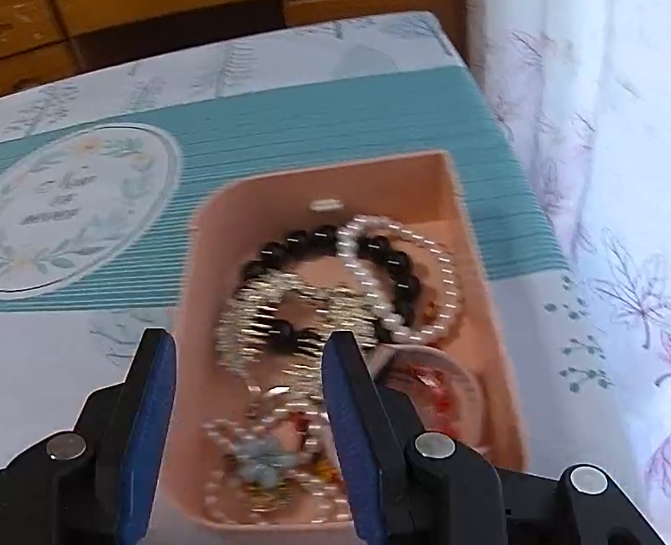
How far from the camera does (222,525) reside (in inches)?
6.10

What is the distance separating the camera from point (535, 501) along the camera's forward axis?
2.99 inches

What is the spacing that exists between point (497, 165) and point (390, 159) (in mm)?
101

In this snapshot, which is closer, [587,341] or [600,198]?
[587,341]

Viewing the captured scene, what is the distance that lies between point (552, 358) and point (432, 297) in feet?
0.225

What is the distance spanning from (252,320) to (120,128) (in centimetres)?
28.5

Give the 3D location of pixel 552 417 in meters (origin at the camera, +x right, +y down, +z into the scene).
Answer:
(0.097, 0.065, 0.212)

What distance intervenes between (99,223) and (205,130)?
12.0 cm

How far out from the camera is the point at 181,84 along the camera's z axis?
1.542 ft

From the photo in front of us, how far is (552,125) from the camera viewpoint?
1.792ft

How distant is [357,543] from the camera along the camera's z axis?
173 mm

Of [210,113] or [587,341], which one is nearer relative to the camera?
[587,341]

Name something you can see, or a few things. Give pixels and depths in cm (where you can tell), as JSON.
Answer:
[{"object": "black bead bracelet", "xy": [396, 258]}, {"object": "silver hair comb", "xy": [285, 309], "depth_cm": 25.3}, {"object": "pink tray", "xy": [441, 201]}, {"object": "pearl strand", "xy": [430, 292]}]

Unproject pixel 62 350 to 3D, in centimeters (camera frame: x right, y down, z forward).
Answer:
(-15.3, 4.8, 26.7)

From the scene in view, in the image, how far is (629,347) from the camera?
419 millimetres

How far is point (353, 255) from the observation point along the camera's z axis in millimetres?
259

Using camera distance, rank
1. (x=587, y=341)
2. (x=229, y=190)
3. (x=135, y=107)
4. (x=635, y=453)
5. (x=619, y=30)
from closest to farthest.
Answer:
(x=635, y=453) < (x=587, y=341) < (x=229, y=190) < (x=619, y=30) < (x=135, y=107)

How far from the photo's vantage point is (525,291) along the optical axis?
261 mm
